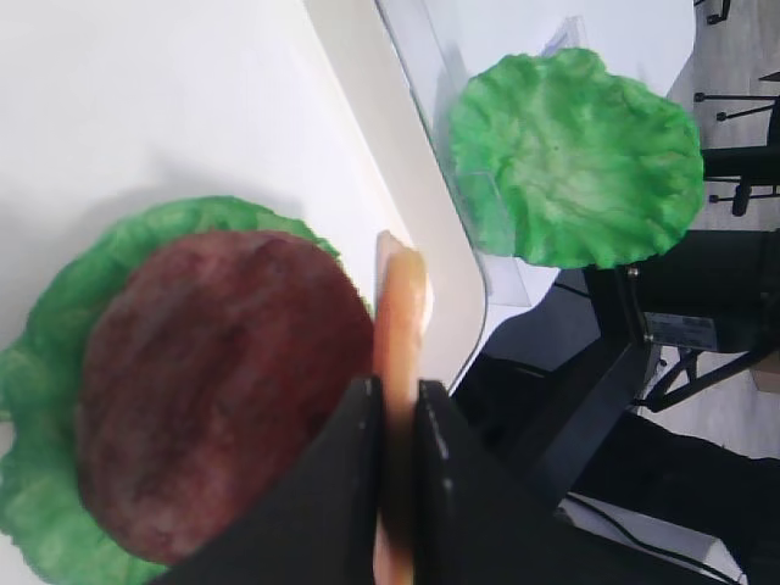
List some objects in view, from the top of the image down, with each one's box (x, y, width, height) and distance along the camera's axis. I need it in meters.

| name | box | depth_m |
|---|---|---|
| green leaf-shaped plate | [450, 49, 253, 219] | 0.273 |
| green leaf-shaped plate | [0, 196, 338, 389] | 0.141 |
| dark red round object | [77, 232, 296, 332] | 0.149 |

